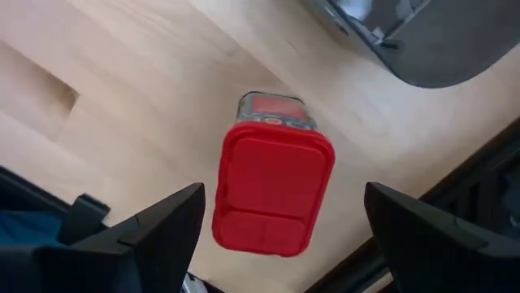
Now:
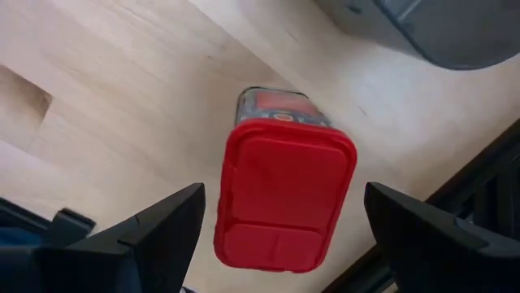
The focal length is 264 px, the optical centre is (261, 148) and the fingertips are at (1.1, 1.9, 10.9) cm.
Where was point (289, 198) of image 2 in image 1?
[277, 190]
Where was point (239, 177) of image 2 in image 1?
[233, 171]
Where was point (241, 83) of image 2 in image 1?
[245, 87]
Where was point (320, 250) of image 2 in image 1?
[304, 237]
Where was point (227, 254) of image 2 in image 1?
[223, 237]
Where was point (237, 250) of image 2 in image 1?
[232, 234]
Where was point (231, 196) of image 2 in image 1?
[226, 187]
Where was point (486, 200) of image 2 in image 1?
[467, 203]
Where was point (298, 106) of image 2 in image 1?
[290, 111]
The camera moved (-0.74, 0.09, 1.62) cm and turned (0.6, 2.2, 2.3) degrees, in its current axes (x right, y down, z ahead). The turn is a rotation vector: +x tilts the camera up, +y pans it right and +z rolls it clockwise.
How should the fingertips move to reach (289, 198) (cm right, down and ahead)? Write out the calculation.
Same point in image 1: (277, 190)
Lens distortion: small
Without the rotation = (277, 190) rotated by (-0.6, -2.2, -2.3) degrees = (269, 192)
Shift in x = 269 - 289 = -20 px
Pixels from centre = 269 - 261 = 8 px
Depth = (focal length * move right - pixels from centre * move ahead) / shift = (264 * (-0.74) - 8 * 1.62) / (-20) = (-195.36 - 12.96) / (-20) = -208.32 / (-20) = 10.4 cm
Right of the camera = (x - centre x) * depth / focal length = (289 - 261) * 10.4 / 264 = 1.1 cm
Down from the camera = (y - centre y) * depth / focal length = (198 - 148) * 10.4 / 264 = 2.0 cm
Offset = (right, down, depth) - fingertips = (1.1, 2.0, 10.4) - (1.1, 1.9, 10.9) = (0.0, 0.1, -0.5) cm
If I closed now, would that point be between the fingertips? yes
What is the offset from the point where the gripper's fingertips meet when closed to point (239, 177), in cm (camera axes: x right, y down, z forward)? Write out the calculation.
Same point in image 1: (233, 171)
Lens distortion: small
Without the rotation = (233, 171) rotated by (-0.6, -2.2, -2.3) degrees = (224, 175)
Shift in x = 224 - 239 = -15 px
Pixels from centre = 224 - 261 = -37 px
Depth = (focal length * move right - pixels from centre * move ahead) / shift = (264 * (-0.74) - (-37) * 1.62) / (-15) = (-195.36 - (-59.94)) / (-15) = -135.42 / (-15) = 9.0 cm
Right of the camera = (x - centre x) * depth / focal length = (239 - 261) * 9.0 / 264 = -0.8 cm
Down from the camera = (y - centre y) * depth / focal length = (177 - 148) * 9.0 / 264 = 1.0 cm
Offset = (right, down, depth) - fingertips = (-0.8, 1.0, 9.0) - (1.1, 1.9, 10.9) = (-1.9, -0.9, -1.9) cm
If I closed now, would that point be between the fingertips? maybe
